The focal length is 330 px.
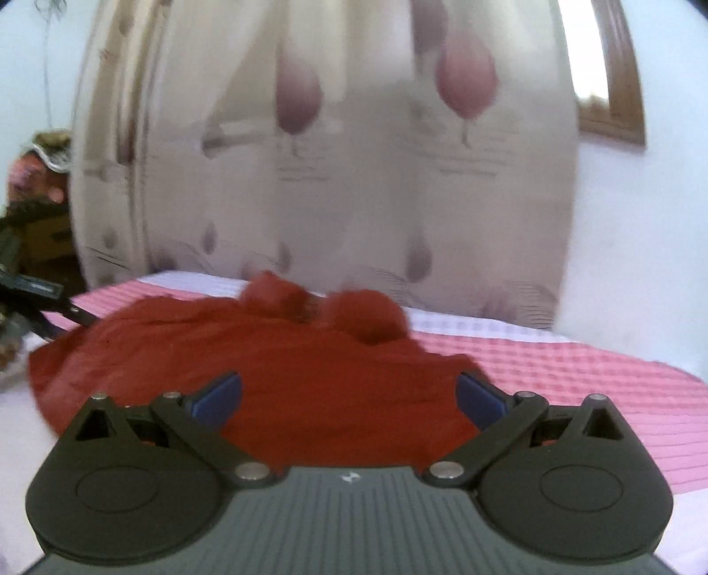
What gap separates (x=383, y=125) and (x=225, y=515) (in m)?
0.480

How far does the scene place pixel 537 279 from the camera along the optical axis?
402mm

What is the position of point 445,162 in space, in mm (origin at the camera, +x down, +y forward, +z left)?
(-184, 398, -118)

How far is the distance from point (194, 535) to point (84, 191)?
123.5 cm

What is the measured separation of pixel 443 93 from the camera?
1.176ft

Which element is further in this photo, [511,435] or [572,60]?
[572,60]

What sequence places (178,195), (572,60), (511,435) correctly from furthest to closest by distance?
1. (178,195)
2. (572,60)
3. (511,435)

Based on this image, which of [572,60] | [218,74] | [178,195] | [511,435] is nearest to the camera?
[511,435]

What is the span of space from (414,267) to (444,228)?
0.274 feet

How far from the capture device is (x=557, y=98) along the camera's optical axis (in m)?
0.303

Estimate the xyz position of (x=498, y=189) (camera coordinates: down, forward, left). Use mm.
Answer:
(-143, 378, -183)

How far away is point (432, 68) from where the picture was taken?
0.351m

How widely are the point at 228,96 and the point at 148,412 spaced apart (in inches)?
25.40

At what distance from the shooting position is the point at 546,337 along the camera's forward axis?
41.8cm

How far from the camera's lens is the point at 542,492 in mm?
47

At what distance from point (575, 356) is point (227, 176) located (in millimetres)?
686

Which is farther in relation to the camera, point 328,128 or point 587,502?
point 328,128

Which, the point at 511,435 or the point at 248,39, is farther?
the point at 248,39

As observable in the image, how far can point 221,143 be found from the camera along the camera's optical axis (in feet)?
1.866

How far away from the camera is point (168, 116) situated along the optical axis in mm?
582

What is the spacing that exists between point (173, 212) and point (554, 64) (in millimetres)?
805

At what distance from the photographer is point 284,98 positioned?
0.465 meters

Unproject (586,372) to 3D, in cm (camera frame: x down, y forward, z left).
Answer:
(9.2, 34.3, -29.7)
